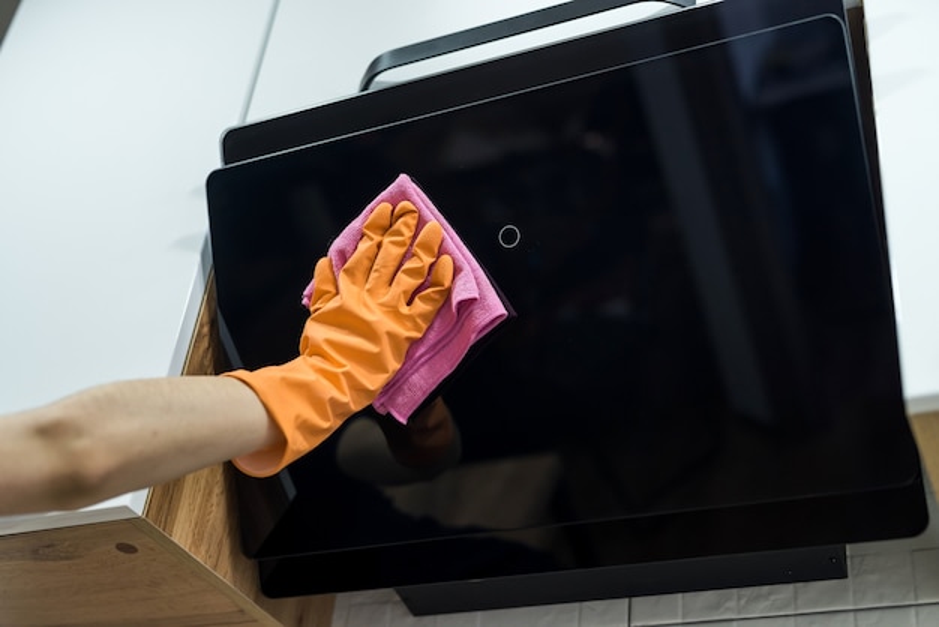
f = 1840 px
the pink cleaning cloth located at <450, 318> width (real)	16 cm
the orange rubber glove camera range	148 cm
